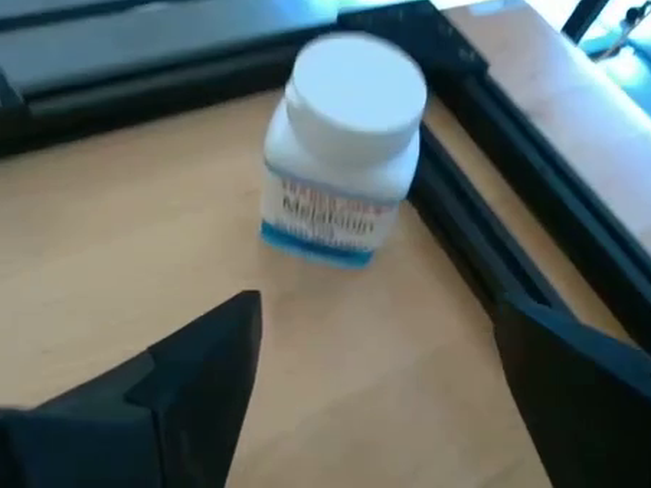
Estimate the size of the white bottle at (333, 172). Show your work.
Real span ~ 8.3 cm
Opposite edges: (306, 255), (378, 39)
Apparent span = sqrt((378 - 306)**2 + (255 - 39)**2) = 228 px
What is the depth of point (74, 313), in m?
0.166
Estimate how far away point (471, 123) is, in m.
0.244
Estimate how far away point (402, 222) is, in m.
0.215
